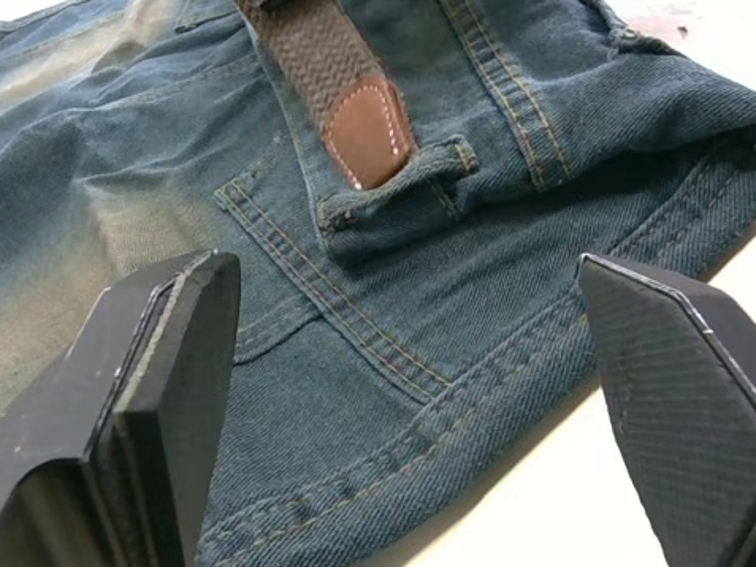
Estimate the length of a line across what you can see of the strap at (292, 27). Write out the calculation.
Actual size ≈ 3.3 cm
Endpoints: (266, 45), (334, 0)
Apparent size = √((334 − 266)² + (45 − 0)²) = 82 px
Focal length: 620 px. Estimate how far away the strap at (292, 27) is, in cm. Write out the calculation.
Depth = focal length × actual size / apparent size = 620 × 3.3 / 82 = 25.0 cm
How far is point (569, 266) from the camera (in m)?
0.172
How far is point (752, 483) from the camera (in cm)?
6.3
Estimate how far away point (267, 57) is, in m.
0.293
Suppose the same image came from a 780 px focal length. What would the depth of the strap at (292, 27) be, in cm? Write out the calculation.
Depth = focal length × actual size / apparent size = 780 × 3.3 / 82 = 31.4 cm
